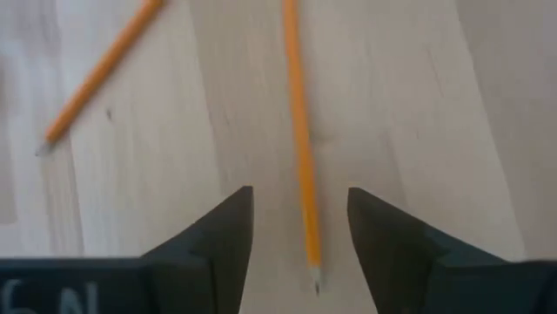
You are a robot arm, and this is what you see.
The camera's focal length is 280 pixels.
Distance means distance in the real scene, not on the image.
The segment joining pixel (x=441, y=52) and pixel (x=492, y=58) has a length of 24 millimeters.
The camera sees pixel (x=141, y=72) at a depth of 177 millimeters.
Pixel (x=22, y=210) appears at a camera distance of 182 millimeters.
